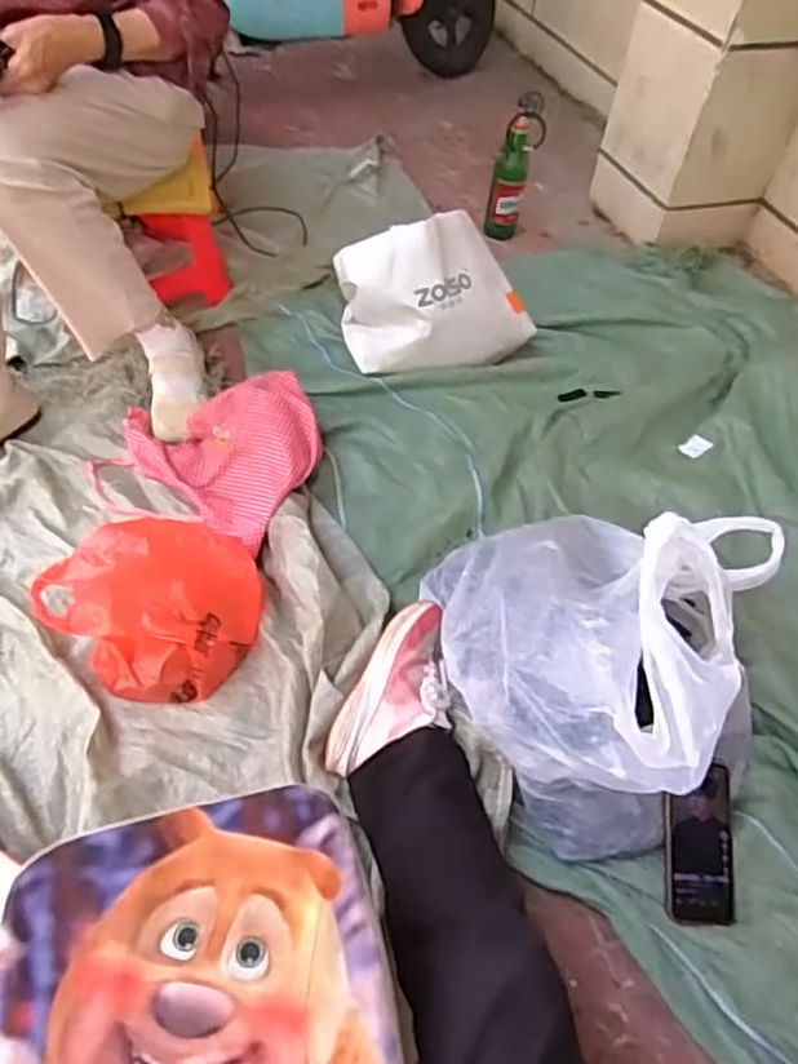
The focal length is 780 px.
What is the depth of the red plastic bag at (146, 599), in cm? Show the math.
Opposite edges: (32, 609), (263, 609)
Physical size: about 28.2 cm
Size in the image = 263 - 32 = 231 px
Depth = focal length * physical size / size in the image = 780 * 28.2 / 231 = 95.2 cm
